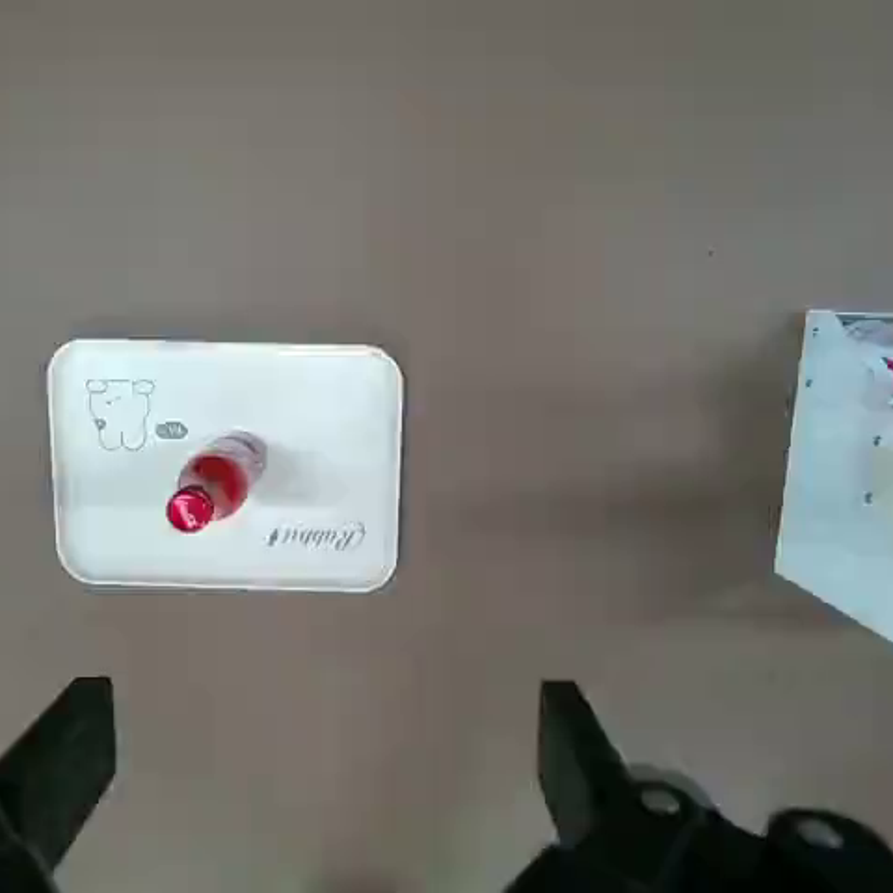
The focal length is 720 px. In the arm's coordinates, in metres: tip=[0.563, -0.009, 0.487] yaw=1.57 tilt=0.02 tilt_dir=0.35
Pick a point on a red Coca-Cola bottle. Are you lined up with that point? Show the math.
Red Coca-Cola bottle: at (220, 475)
Going straight down, the gripper lands at: (365, 433)
Offset right in the image ≈ -0.099 m
Offset up in the image ≈ -0.014 m
Image right, in the arm's axes = (cos(yaw), sin(yaw)) = (cos(1.57), sin(1.57)) = (0.001, 1.000)
Image up, in the arm's axes = (-sin(yaw), cos(yaw)) = (-1.000, 0.001)
Move = offset right * image right + offset up * image up = -0.099 * (0.001, 1.000) + (-0.014) * (-1.000, 0.001) = (0.014, -0.099) m
New position = tip + move = (0.563, -0.009) + (0.014, -0.099) = (0.577, -0.108) m
Length of the move = sqrt(0.014^2 + (-0.099)^2) = 0.100 m
Lined up (within 0.02 m)? 0.100 >= 0.02, so no
